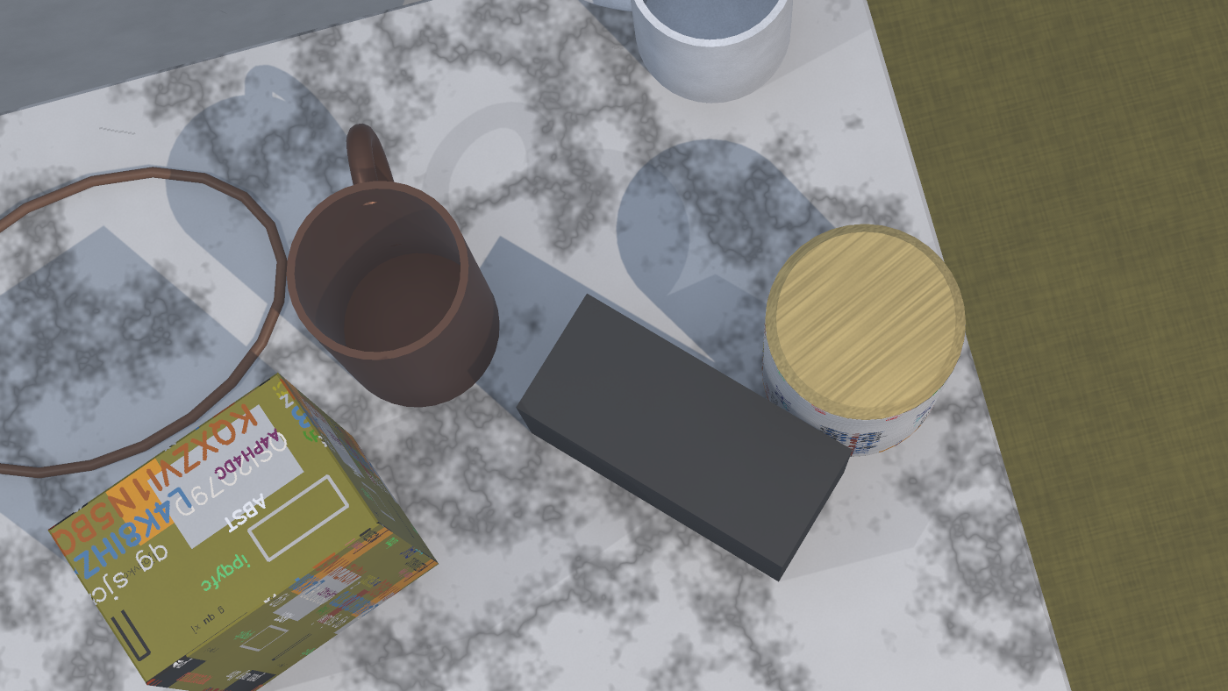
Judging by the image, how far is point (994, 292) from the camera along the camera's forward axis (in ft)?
6.252

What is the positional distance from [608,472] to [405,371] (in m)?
0.097

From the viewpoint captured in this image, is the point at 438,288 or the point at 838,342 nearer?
the point at 838,342

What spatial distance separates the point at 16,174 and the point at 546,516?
27.4cm

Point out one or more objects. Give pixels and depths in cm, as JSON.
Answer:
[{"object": "box", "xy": [242, 545], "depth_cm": 78.2}, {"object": "block", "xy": [683, 437], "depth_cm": 87.3}]

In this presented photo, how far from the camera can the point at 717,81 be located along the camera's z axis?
938 millimetres

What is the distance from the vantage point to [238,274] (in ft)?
3.167

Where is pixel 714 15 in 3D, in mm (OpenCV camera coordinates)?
(43, -141, 971)

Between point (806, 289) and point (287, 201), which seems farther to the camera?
point (287, 201)

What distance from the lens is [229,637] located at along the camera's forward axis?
0.794 meters

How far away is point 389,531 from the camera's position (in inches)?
31.73

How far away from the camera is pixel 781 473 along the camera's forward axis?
0.868m

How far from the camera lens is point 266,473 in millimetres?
786

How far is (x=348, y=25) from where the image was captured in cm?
98.3

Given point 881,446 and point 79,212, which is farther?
point 79,212

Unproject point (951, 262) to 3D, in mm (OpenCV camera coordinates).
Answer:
(285, -70, 1912)

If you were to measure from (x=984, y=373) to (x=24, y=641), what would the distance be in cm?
110.6

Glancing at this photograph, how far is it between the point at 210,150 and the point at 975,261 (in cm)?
105.1
